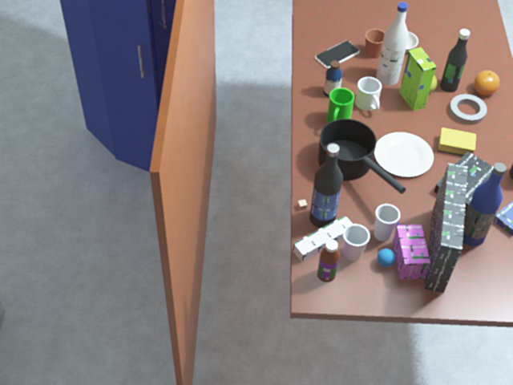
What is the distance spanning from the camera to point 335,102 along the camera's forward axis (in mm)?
2374

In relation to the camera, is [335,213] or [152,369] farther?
[152,369]

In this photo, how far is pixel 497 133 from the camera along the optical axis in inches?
96.68

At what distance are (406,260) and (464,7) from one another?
1240 mm

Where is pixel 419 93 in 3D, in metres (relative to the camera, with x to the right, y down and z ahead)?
(0.519, -0.315, 2.450)

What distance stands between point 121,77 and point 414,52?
1176mm

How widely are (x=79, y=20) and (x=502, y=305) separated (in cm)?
186.3

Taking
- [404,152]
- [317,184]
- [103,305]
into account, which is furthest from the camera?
[103,305]

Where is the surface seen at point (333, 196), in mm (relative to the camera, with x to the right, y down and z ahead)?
(208, 12, 2092)

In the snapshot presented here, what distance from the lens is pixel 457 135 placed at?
94.21 inches

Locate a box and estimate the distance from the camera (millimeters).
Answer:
(446, 228), 1954 millimeters

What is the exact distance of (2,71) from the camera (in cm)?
377.4

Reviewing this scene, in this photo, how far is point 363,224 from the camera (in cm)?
221.6

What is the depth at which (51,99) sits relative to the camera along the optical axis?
366.6 centimetres

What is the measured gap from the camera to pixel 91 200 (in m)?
3.29

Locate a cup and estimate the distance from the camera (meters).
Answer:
(385,221), 2.183 meters

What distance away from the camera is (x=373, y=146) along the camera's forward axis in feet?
7.64

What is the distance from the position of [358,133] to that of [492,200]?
0.51 meters

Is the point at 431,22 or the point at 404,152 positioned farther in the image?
the point at 431,22
